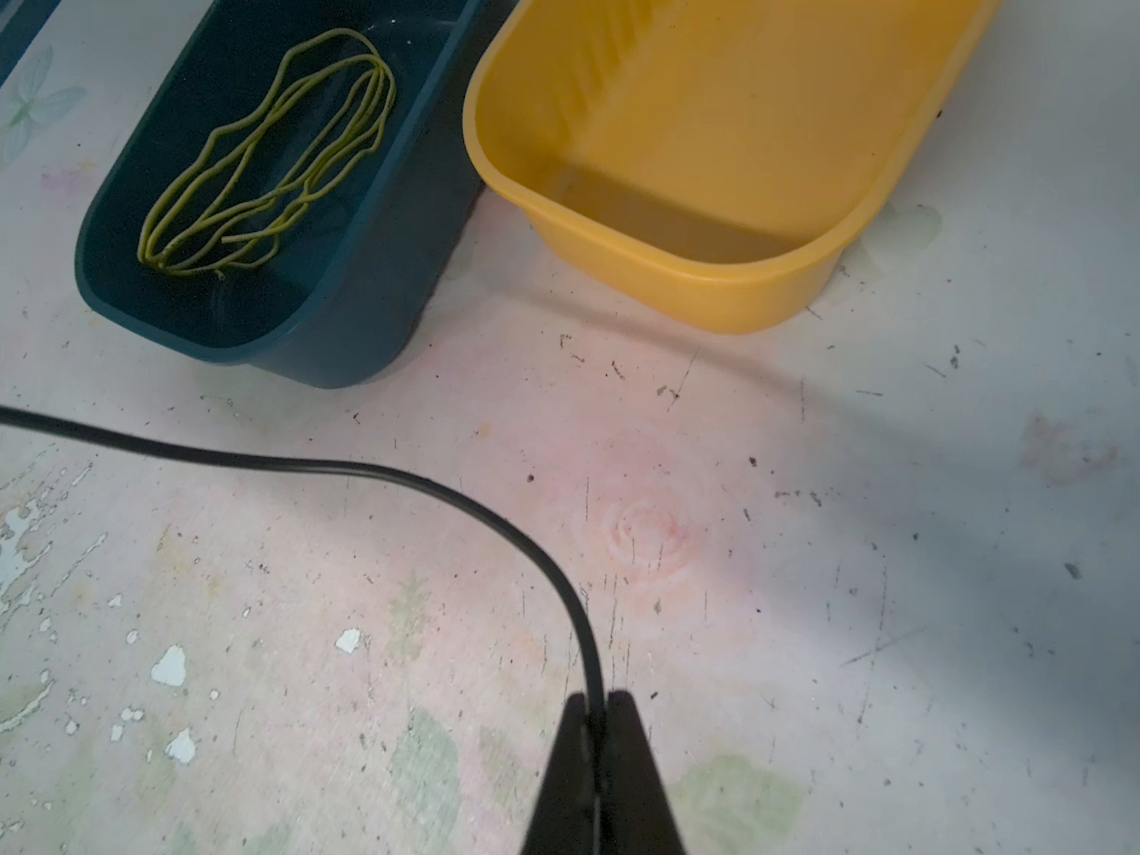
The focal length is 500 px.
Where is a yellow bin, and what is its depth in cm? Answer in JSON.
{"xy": [697, 116], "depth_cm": 24.8}
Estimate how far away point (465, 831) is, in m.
0.19
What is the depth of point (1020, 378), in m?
0.19
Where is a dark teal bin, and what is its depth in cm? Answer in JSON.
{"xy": [315, 318], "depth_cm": 19.5}
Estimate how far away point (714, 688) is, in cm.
18.6
